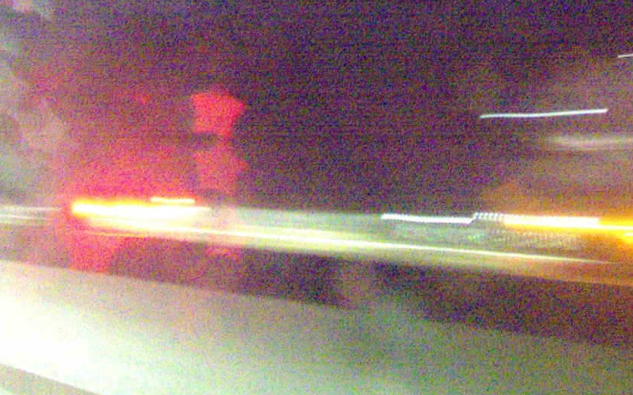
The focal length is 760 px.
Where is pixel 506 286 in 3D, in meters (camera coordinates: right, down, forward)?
(2.85, 1.31, 11.85)

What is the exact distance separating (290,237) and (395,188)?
20.9 m

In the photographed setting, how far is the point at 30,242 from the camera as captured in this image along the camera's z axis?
324 inches

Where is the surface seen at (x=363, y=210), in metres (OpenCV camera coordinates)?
(2.27, 0.58, 37.72)

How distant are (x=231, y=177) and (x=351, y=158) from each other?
787 centimetres

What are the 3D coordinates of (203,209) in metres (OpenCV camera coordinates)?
(-2.54, 0.26, 16.63)

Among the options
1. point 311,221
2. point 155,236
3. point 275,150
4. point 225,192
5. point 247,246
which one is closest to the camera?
point 247,246

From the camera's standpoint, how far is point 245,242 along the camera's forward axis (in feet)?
20.7

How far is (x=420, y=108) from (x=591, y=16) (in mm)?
21650

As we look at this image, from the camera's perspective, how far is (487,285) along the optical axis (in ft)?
39.4

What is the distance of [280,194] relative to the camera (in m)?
42.6

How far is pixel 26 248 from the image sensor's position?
27.1 feet

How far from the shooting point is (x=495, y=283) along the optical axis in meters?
12.1

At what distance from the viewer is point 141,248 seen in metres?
17.5

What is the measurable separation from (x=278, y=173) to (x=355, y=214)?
27.3 feet

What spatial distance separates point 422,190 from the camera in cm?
4193

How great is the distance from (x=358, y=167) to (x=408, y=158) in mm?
3468

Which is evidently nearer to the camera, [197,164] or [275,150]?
[197,164]

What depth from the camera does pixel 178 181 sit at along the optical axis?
162 feet

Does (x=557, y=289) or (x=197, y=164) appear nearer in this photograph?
(x=557, y=289)

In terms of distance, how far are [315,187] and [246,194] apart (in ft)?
15.1

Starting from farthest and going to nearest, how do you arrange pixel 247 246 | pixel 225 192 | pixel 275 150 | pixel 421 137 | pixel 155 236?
pixel 275 150 > pixel 421 137 > pixel 225 192 > pixel 155 236 > pixel 247 246

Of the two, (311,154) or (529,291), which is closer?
(529,291)
